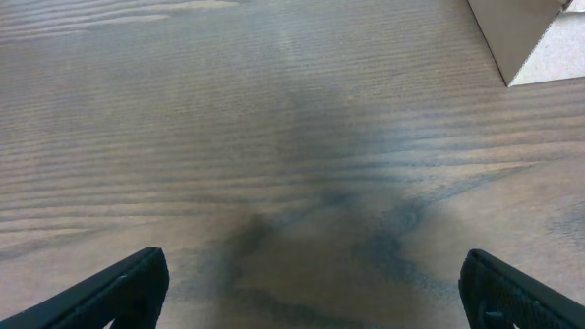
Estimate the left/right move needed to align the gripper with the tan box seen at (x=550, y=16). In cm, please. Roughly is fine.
12 centimeters right
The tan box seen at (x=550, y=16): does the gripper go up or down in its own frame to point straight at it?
up
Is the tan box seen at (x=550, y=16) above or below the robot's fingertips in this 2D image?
above
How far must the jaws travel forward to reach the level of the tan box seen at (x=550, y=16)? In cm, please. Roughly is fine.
10 centimeters
